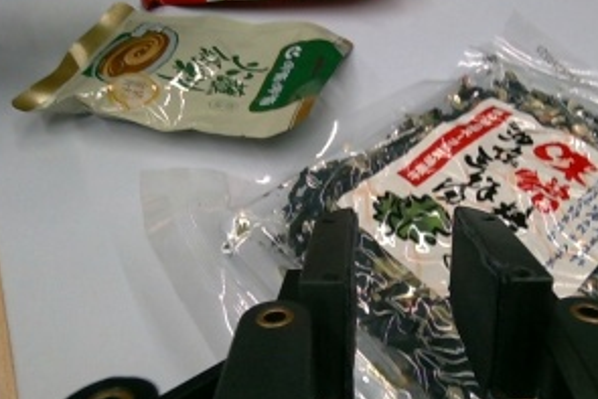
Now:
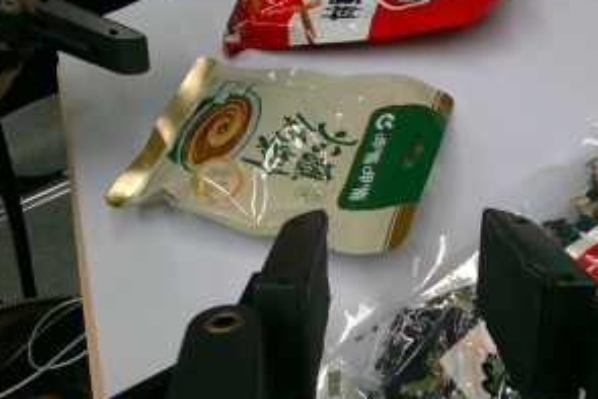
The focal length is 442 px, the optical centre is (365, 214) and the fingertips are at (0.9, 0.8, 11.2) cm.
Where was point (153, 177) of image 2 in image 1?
[66, 87]
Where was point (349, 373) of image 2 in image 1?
[256, 220]
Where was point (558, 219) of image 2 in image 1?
[435, 109]
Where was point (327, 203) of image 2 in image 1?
[240, 110]
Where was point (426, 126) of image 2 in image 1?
[328, 52]
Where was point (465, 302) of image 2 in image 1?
[359, 163]
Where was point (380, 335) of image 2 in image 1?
[284, 191]
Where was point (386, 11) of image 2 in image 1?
out of view
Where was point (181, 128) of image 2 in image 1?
[96, 53]
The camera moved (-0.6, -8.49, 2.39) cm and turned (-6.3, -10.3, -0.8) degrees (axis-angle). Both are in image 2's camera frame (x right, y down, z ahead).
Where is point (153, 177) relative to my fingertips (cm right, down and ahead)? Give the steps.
Same point in image 1: (66, 87)
Lens distortion: small
Without the rotation = (66, 87) rotated by (6.3, 10.3, 0.8) degrees = (164, 44)
Disparity in y = 44 − 177 = -133 px
Pixels from centre = 44 − 214 = -170 px
Depth = (focal length × move down − pixels from centre × move ahead) ÷ disparity = (442 × (-8.49) − (-170) × 2.39) ÷ (-133) = (-3752.58 − (-406.3)) ÷ (-133) = -3346.28 ÷ (-133) = 25.2 cm
Right of the camera = (x − centre x) × depth ÷ focal length = (153 − 365) × 25.2 ÷ 442 = -12.1 cm
Down from the camera = (y − centre y) × depth ÷ focal length = (177 − 214) × 25.2 ÷ 442 = -2.1 cm
From the fingertips = (right, down, depth) − fingertips = (-12.1, -2.1, 25.2) − (0.9, 0.8, 11.2) = (-13.0, -2.9, 14.0) cm
Would the fingertips close on that exact spot? no
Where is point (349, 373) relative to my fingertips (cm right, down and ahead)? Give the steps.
Same point in image 1: (256, 220)
Lens distortion: small
Without the rotation = (256, 220) rotated by (6.3, 10.3, 0.8) degrees = (338, 171)
Disparity in y = 171 − 373 = -202 px
Pixels from centre = 171 − 214 = -43 px
Depth = (focal length × move down − pixels from centre × move ahead) ÷ disparity = (442 × (-8.49) − (-43) × 2.39) ÷ (-202) = (-3752.58 − (-102.77)) ÷ (-202) = -3649.81 ÷ (-202) = 18.1 cm
Right of the camera = (x − centre x) × depth ÷ focal length = (349 − 365) × 18.1 ÷ 442 = -0.7 cm
Down from the camera = (y − centre y) × depth ÷ focal length = (373 − 214) × 18.1 ÷ 442 = 6.5 cm
From the fingertips = (right, down, depth) − fingertips = (-0.7, 6.5, 18.1) − (0.9, 0.8, 11.2) = (-1.6, 5.7, 6.9) cm
Would the fingertips close on that exact spot? no
